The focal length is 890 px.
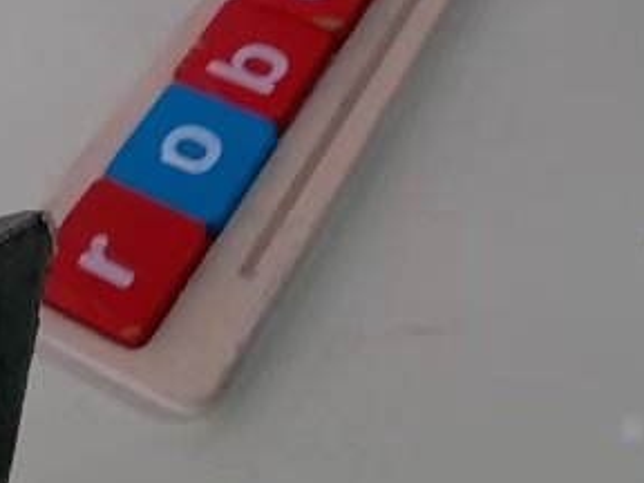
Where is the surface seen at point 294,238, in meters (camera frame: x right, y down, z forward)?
(-0.006, -0.001, 0.199)

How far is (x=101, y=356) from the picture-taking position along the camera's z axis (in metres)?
0.186

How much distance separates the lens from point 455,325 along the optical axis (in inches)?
7.56

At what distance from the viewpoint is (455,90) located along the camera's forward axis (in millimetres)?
221

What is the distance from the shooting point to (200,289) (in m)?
0.193

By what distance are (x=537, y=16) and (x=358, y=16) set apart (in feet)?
0.155

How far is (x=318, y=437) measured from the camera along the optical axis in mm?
181

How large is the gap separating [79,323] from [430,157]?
9.0 cm

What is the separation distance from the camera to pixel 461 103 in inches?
8.64

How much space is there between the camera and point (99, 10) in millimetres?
235

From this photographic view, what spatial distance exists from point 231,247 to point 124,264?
0.024 meters

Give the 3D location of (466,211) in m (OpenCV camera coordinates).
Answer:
(0.033, -0.007, 0.205)

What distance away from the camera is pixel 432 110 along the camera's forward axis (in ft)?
0.717

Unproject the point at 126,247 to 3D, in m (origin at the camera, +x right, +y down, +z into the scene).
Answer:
(-0.043, 0.001, 0.192)

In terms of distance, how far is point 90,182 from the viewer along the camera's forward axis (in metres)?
0.207
